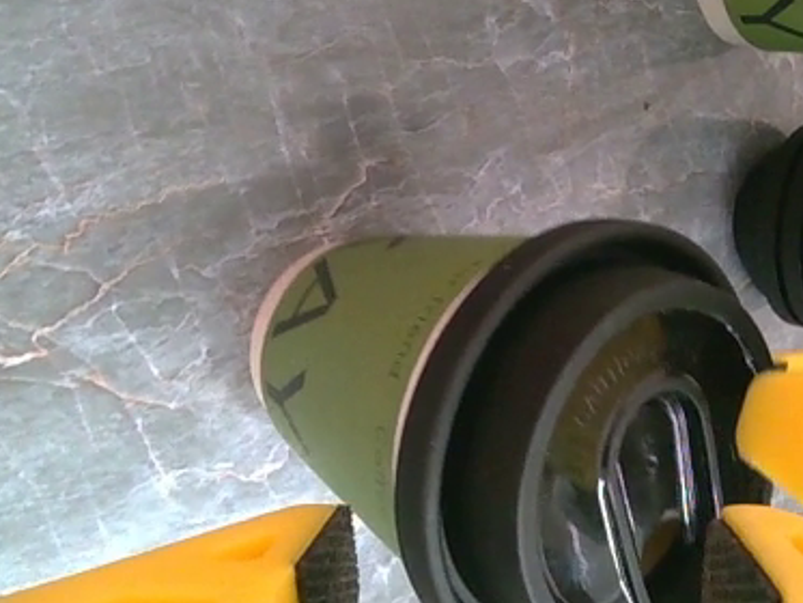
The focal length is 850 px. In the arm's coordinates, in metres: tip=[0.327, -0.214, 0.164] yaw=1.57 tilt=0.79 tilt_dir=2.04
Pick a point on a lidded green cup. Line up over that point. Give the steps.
Lidded green cup: pixel (347, 345)
Going straight down, the gripper lands at: (121, 322)
Gap right in the picture ≈ 0.026 m
Gap up in the picture ≈ 0.001 m
Picture right, in the arm's axes = (cos(yaw), sin(yaw)) = (cos(1.57), sin(1.57)) = (0.001, 1.000)
Picture up, in the arm's axes = (-sin(yaw), cos(yaw)) = (-1.000, 0.001)
Move = gap right × picture right + gap up × picture up = 0.026 × (0.001, 1.000) + 0.001 × (-1.000, 0.001) = (-0.001, 0.026) m
Goal = tip + move = (0.327, -0.214) + (-0.001, 0.026) = (0.326, -0.188) m
Length of the move = √((-0.001)² + 0.026²) = 0.026 m
Lined up before the move (within 0.02 m)? 0.026 ≥ 0.02, so no
